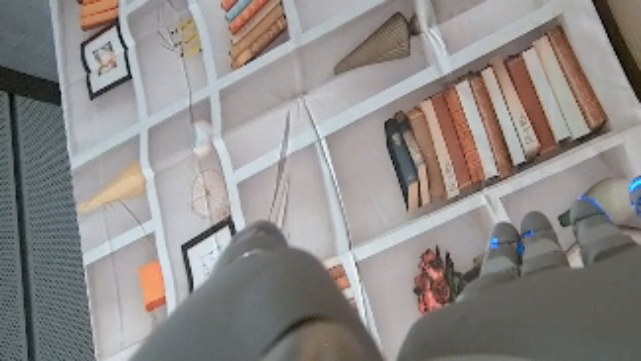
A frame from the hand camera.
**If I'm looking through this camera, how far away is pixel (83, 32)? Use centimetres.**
89.9cm

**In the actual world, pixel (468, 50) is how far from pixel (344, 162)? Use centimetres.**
21.4cm

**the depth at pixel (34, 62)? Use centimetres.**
156.6cm

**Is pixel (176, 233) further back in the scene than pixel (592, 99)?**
yes

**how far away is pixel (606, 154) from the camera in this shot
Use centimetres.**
41.1cm

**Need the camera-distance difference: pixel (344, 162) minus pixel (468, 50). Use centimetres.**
8.0cm

